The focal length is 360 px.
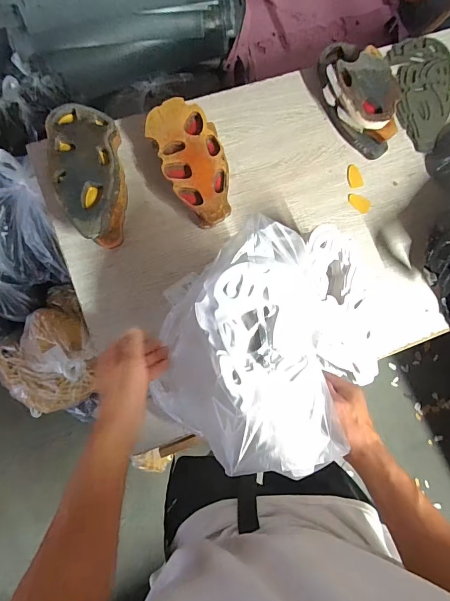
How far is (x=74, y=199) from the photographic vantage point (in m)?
0.59

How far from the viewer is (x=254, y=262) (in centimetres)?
43.0

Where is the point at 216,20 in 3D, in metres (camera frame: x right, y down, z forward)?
(-0.027, -0.869, 1.129)

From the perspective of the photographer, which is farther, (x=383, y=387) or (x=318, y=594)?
(x=383, y=387)

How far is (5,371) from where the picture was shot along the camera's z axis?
1.04m

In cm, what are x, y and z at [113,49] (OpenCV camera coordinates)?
(-34.2, -77.1, 111.4)

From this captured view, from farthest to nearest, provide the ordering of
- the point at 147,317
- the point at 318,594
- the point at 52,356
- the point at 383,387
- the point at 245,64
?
the point at 383,387 → the point at 245,64 → the point at 52,356 → the point at 147,317 → the point at 318,594

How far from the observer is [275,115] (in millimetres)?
705

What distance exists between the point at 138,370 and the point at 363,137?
0.60 m

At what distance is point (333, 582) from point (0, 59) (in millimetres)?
1570

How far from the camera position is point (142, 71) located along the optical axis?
3.937 ft

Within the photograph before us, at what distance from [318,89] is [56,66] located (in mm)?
871

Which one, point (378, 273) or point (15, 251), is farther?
point (15, 251)

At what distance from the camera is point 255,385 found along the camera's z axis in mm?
418

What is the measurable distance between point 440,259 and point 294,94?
0.42 m

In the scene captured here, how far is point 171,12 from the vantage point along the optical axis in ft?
3.49

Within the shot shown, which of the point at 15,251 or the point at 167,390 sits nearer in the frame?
the point at 167,390

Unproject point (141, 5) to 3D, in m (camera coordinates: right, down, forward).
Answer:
(-0.234, -0.826, 1.018)

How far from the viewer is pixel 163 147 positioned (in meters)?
0.60

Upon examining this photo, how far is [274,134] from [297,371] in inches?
19.13

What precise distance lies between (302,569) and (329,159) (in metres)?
0.66

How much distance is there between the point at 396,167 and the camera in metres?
0.73

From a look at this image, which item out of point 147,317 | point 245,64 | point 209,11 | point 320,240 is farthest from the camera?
point 245,64
